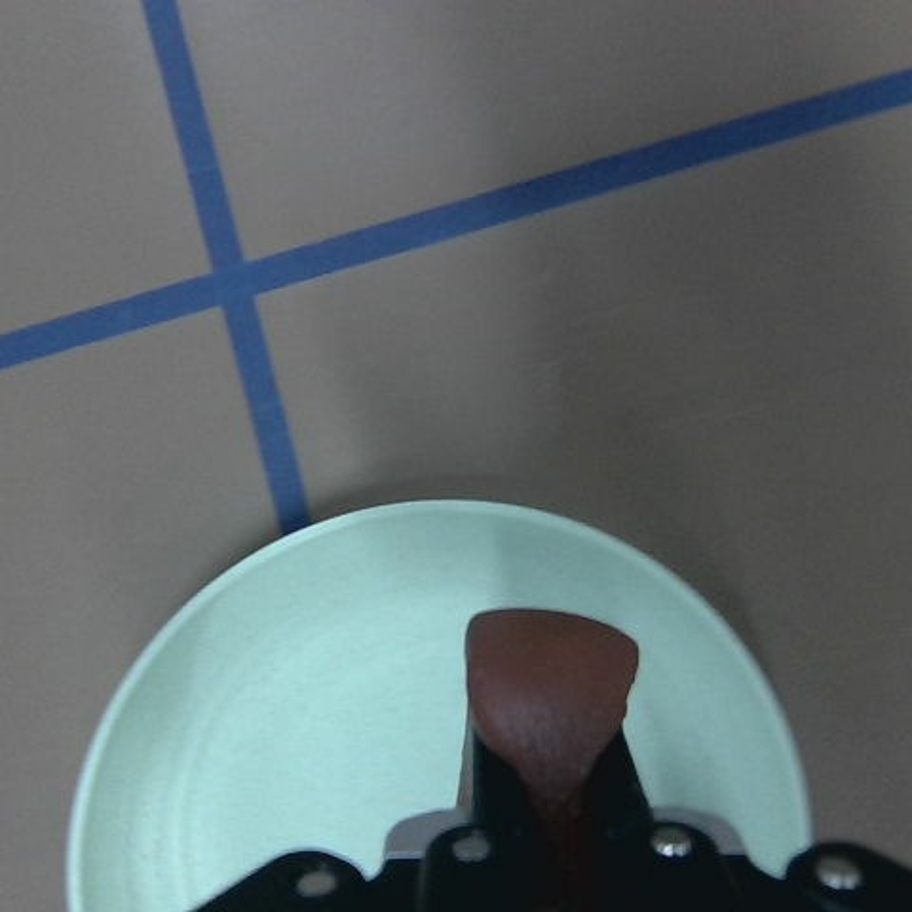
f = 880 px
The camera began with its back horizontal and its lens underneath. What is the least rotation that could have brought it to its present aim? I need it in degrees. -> 2°.
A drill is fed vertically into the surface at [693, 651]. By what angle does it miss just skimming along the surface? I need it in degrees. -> 46°.
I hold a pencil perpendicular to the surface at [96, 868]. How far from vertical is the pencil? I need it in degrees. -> 51°.
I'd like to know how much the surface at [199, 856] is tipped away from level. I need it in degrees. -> 9°.
